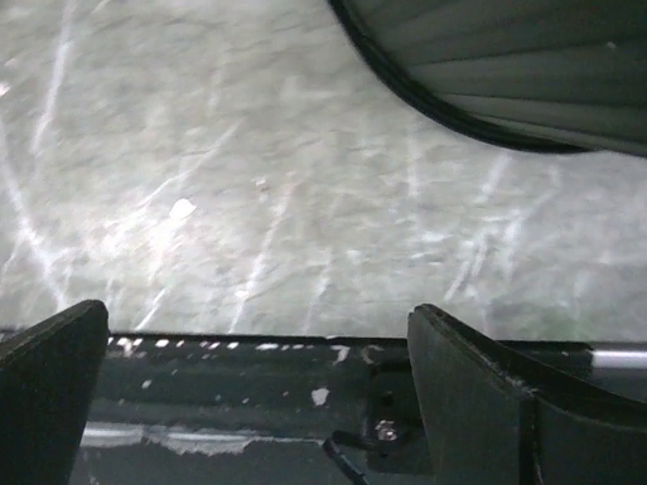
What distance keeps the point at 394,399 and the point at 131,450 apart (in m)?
0.163

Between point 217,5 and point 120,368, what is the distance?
20.5 centimetres

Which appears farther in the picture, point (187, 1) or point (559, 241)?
point (559, 241)

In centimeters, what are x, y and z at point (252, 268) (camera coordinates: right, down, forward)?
(-3.8, 1.4, 29.0)

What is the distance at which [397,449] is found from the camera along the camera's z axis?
0.316m

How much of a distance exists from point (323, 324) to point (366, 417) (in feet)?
0.201

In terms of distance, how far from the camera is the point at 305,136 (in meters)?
0.267

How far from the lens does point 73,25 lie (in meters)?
0.249

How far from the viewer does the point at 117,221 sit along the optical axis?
28.2 centimetres

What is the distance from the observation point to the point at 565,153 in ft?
0.883

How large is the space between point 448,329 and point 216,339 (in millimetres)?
207

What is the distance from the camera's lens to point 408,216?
28.0cm

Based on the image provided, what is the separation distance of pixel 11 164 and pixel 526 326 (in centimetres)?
28.5

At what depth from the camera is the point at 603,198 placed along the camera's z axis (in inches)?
10.90

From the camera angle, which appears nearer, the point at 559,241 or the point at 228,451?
the point at 559,241

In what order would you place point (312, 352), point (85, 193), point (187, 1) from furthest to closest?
point (312, 352), point (85, 193), point (187, 1)

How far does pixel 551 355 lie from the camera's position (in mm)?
302

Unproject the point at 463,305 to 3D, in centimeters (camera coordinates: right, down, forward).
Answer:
(7.3, 3.4, 29.7)

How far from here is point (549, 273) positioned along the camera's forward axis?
291mm

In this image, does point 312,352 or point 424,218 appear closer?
point 424,218

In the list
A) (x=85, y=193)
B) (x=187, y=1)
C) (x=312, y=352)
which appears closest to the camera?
(x=187, y=1)

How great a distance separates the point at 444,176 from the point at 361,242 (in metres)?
0.052

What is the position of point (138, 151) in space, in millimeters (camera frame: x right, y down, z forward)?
(-94, -46, 269)
